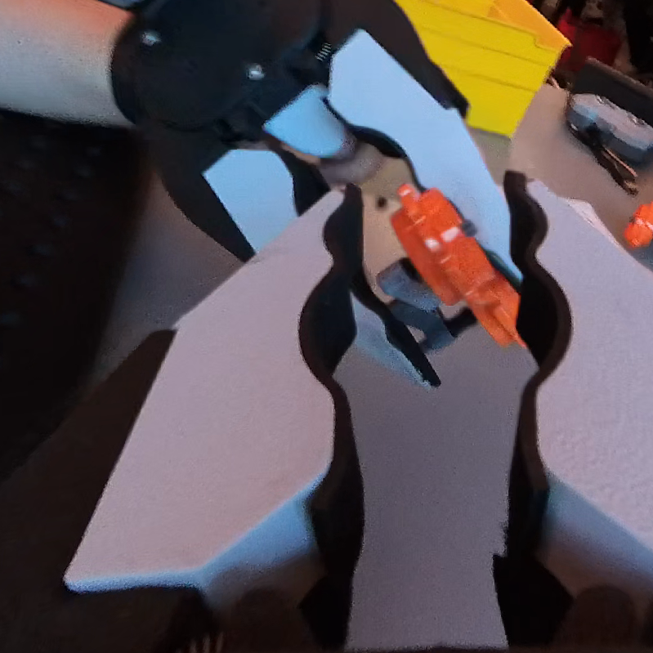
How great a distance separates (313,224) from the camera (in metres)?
0.117

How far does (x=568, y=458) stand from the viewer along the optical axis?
0.073 m

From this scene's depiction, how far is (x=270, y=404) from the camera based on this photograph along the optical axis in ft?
0.280

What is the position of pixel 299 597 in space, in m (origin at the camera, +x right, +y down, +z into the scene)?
(-0.002, 0.030, 0.081)

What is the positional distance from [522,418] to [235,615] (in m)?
0.037

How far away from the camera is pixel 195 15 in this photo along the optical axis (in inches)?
8.70

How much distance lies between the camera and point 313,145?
0.236 metres

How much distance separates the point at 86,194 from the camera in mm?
317

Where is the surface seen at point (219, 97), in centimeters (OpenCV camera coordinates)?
(-3.3, -7.6, 21.7)

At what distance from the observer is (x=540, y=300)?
98 mm

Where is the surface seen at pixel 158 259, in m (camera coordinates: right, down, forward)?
(-0.075, -0.035, 0.329)

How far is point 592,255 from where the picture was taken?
10.2 cm

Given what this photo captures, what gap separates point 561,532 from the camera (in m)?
0.070
